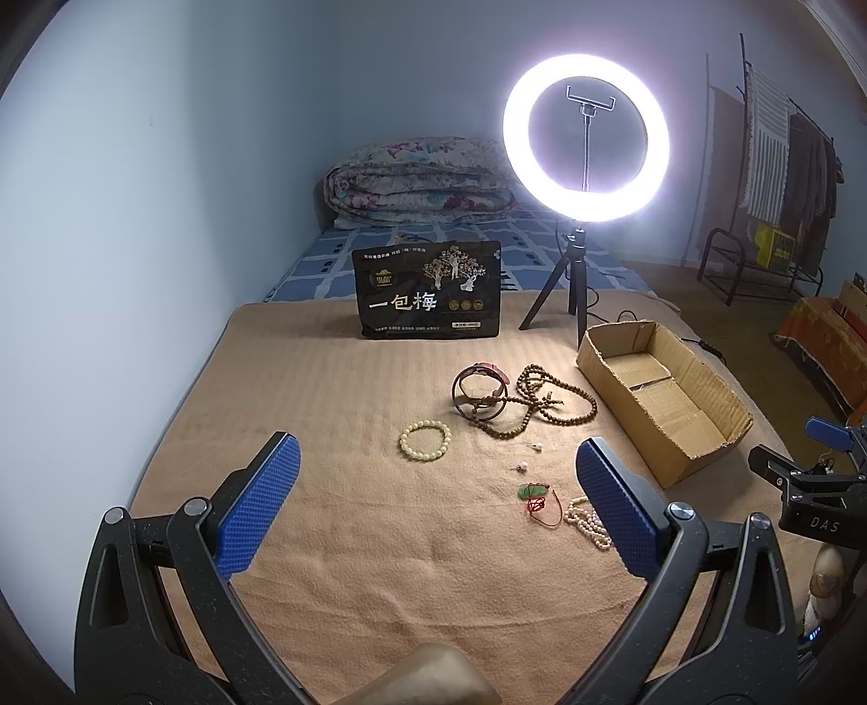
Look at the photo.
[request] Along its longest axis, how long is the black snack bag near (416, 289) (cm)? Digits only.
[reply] 23.7
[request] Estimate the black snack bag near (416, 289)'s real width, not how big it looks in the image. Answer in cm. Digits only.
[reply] 16.3
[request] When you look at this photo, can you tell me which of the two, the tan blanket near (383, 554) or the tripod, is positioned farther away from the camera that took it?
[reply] tripod
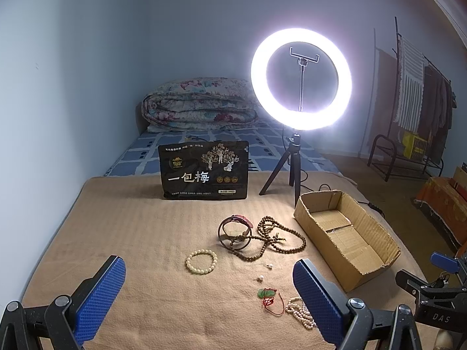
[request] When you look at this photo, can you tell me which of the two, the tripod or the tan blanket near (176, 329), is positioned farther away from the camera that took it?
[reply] tripod
